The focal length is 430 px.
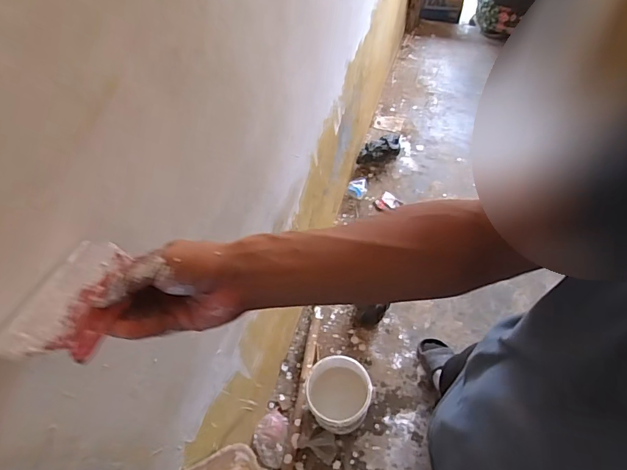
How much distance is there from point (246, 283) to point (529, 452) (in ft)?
0.857

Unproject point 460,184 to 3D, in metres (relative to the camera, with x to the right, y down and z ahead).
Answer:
(0.597, -0.206, 1.741)

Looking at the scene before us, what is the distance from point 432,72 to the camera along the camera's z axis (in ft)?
6.822

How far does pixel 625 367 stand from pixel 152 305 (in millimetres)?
351

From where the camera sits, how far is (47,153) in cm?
37.7

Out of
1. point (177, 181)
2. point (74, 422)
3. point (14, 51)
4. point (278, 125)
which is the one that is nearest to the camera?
point (14, 51)

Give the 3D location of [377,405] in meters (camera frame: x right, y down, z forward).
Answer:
(0.194, 0.516, 1.320)

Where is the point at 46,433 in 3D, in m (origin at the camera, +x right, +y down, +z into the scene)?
(-0.277, 0.206, 0.460)

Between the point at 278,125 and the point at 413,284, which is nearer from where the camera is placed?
the point at 413,284

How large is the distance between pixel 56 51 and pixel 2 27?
0.144 ft

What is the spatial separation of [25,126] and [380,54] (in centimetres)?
196.8

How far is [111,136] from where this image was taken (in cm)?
44.6

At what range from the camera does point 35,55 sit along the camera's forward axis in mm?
341

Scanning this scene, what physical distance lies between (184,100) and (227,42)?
0.132 meters

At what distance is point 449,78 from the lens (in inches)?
81.09

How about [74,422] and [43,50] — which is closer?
[43,50]

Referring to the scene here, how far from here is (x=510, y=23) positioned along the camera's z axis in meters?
2.000

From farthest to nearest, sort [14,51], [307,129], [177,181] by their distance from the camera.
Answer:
[307,129] > [177,181] > [14,51]

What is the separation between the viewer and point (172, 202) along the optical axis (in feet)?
1.910

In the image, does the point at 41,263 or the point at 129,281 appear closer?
the point at 129,281

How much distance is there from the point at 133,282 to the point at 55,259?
108mm

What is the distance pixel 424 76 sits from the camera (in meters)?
2.066

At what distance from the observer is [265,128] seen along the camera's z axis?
824mm
